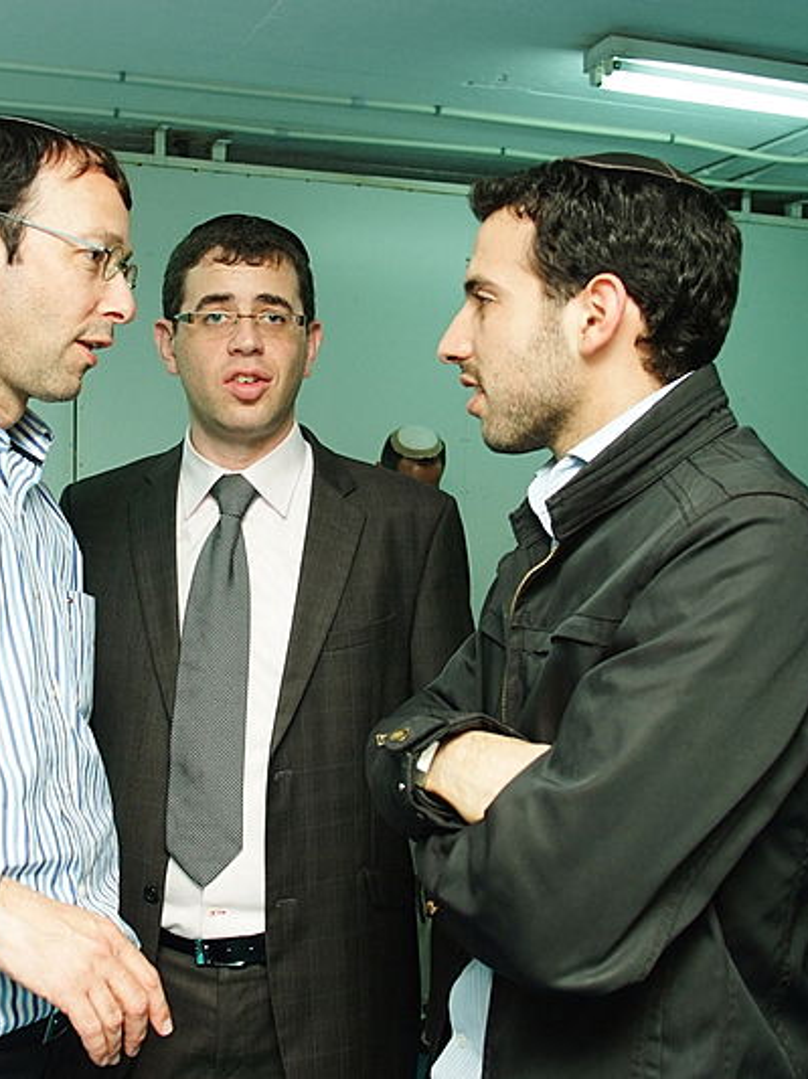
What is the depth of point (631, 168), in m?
1.026
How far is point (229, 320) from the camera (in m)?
1.451
